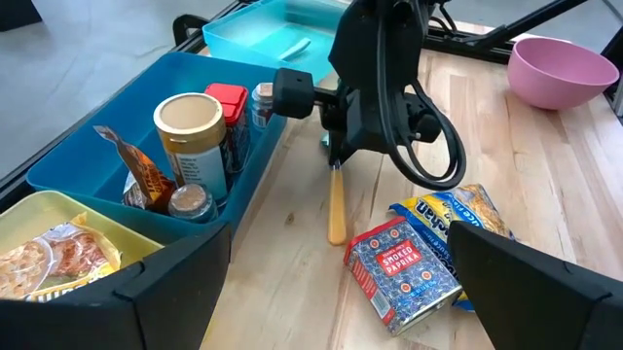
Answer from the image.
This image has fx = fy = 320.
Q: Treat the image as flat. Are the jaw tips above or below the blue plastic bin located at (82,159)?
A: Below.
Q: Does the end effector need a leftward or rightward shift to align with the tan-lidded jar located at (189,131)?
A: left
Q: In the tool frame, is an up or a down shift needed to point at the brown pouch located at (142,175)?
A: down
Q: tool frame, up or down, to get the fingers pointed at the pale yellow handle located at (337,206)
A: down
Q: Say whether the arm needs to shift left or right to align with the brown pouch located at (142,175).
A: left
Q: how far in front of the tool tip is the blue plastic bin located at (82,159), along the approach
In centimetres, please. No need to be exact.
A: 22
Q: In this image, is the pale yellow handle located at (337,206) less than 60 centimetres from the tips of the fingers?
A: Yes.
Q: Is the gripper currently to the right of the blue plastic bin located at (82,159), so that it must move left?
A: Yes.
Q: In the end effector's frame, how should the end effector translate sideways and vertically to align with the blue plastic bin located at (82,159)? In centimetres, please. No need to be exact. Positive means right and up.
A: -25, -4
